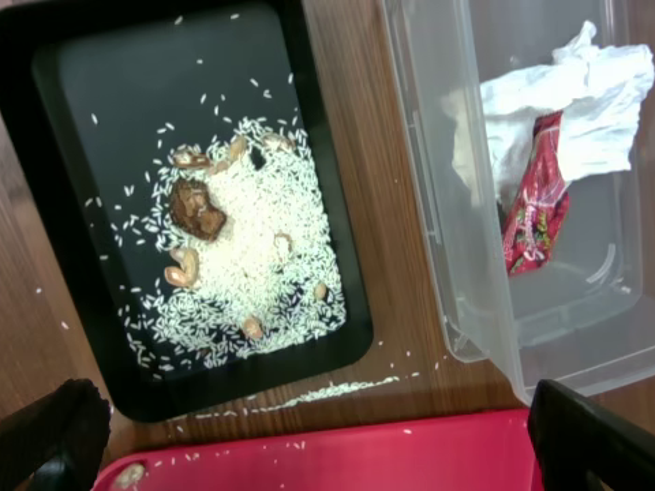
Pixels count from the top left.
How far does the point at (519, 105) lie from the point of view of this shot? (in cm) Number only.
29.8

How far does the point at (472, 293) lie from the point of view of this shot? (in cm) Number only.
34.6

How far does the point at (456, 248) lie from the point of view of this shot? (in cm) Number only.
34.4

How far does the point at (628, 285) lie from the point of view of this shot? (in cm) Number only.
39.6

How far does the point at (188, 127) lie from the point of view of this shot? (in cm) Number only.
30.6

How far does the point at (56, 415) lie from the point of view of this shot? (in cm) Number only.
7.8

